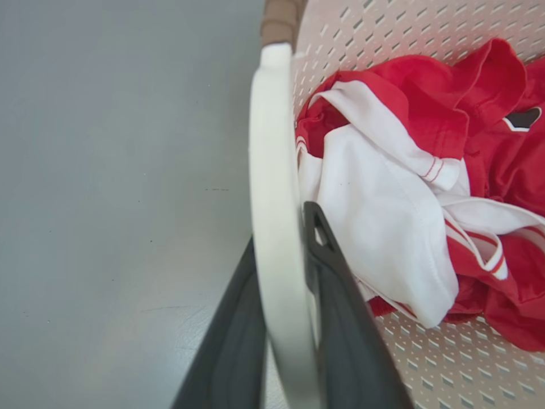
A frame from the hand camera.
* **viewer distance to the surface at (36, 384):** 22.7 centimeters.
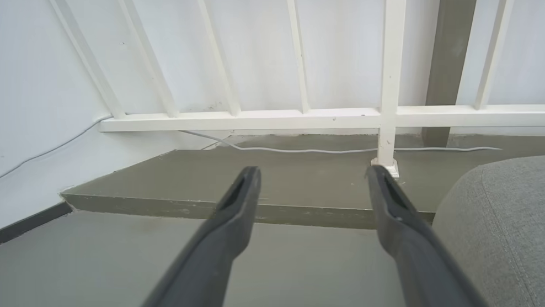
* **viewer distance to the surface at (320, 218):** 69.2 centimeters.
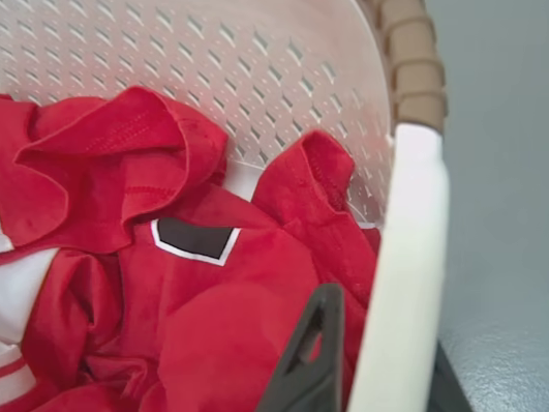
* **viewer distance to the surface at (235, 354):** 16.2 centimeters.
